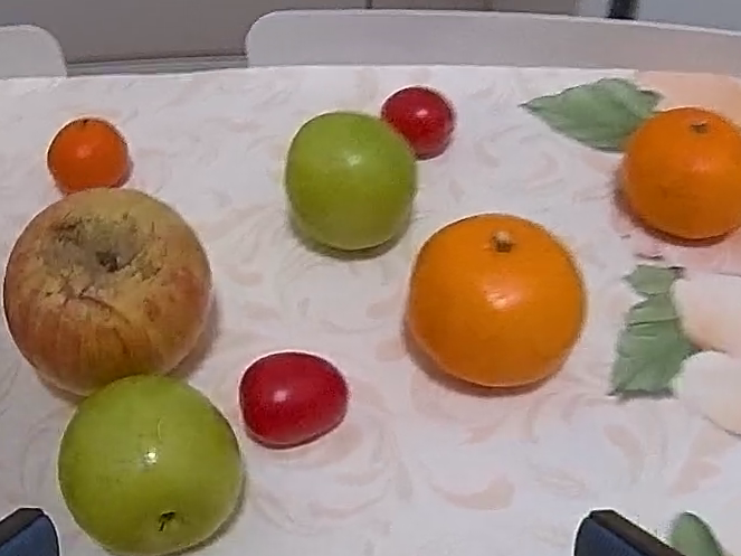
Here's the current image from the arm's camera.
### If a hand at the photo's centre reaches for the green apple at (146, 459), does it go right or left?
Left

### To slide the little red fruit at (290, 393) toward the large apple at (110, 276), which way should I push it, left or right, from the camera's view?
Left

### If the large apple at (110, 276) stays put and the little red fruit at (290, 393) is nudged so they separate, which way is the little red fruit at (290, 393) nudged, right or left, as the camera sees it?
Right

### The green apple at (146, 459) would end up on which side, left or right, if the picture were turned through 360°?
Left

